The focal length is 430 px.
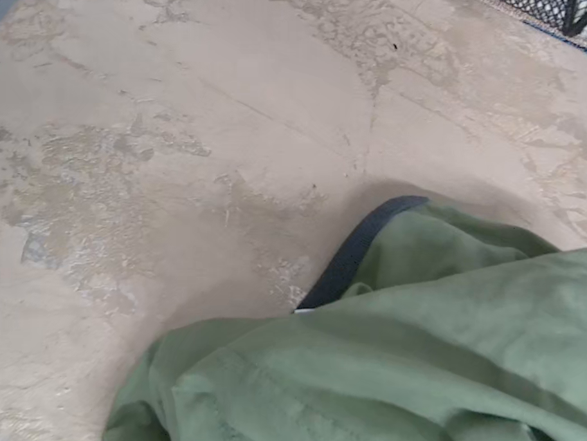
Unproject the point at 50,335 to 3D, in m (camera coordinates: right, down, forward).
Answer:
(-0.133, 0.059, 0.235)

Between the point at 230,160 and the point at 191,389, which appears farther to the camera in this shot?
the point at 230,160

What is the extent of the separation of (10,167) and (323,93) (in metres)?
0.21

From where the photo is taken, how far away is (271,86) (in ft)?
1.05

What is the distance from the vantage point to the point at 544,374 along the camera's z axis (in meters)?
0.17

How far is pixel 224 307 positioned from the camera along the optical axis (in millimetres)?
258

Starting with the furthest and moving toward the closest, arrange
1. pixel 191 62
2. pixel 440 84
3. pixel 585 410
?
pixel 440 84 > pixel 191 62 > pixel 585 410

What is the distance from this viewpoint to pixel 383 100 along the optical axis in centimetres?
33.6

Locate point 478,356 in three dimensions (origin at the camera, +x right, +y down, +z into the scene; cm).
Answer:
(7.7, 5.4, 17.7)

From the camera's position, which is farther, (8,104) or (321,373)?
(8,104)

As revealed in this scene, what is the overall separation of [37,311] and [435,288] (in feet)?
0.69

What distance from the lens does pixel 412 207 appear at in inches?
11.50

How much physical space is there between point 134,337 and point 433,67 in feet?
0.96

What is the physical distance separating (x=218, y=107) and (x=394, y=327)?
7.55 inches

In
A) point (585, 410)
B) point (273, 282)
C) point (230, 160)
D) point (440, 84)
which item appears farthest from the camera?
point (440, 84)

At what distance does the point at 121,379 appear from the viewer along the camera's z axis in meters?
0.23

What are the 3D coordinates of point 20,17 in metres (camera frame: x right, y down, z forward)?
(-0.184, -0.127, 0.301)

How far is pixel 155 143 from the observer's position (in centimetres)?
28.7

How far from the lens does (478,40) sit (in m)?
0.38

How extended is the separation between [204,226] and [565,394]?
0.673 ft

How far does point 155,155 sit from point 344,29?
7.04 inches

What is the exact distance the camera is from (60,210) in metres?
0.26

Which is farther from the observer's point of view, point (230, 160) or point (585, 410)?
point (230, 160)
